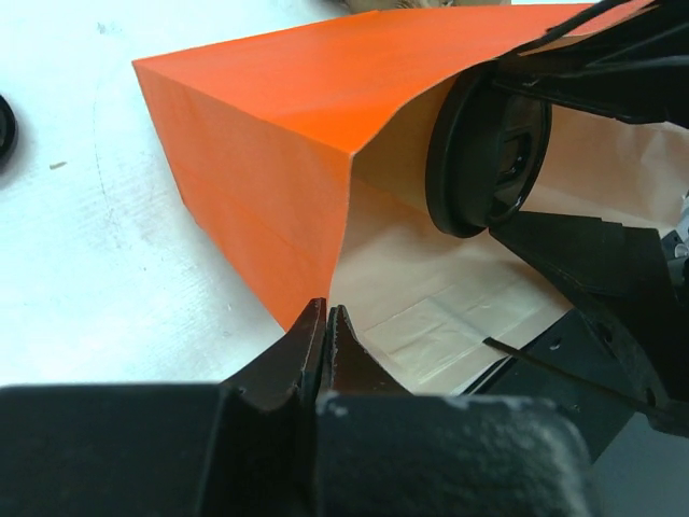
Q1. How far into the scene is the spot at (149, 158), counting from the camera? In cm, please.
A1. 34.5 cm

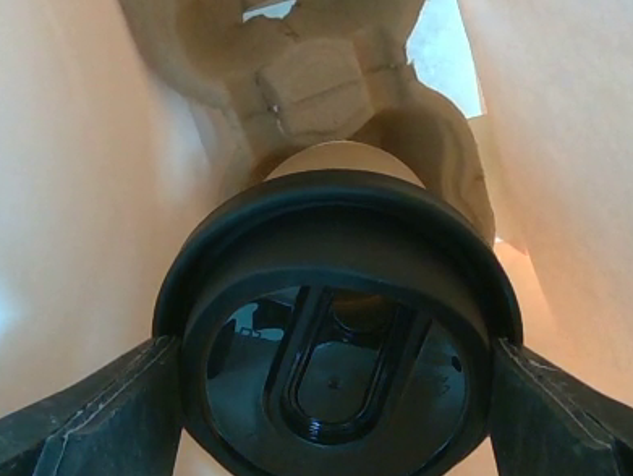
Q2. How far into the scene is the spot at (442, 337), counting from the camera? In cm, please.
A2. 13.2 cm

